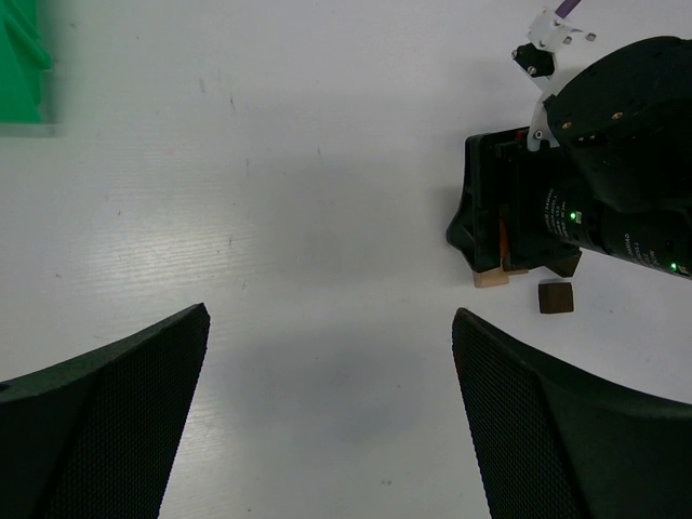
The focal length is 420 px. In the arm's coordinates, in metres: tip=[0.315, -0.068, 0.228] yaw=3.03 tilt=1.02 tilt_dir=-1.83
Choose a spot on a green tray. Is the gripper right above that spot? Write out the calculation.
Green tray: pixel (21, 65)
Where the gripper would land: (279, 314)
Gap right in the picture ≈ -0.191 m
Gap up in the picture ≈ 0.173 m
Picture right, in the arm's axes = (cos(yaw), sin(yaw)) = (cos(3.03), sin(3.03)) = (-0.994, 0.111)
Picture up, in the arm's axes = (-sin(yaw), cos(yaw)) = (-0.111, -0.994)
Move = gap right * picture right + gap up * picture up = -0.191 * (-0.994, 0.111) + 0.173 * (-0.111, -0.994) = (0.171, -0.193) m
Target = tip + move = (0.315, -0.068) + (0.171, -0.193) = (0.486, -0.261) m
Distance to move = sqrt(0.171^2 + (-0.193)^2) = 0.258 m
Lined up (within 0.02 m)? 0.258 >= 0.02, so no
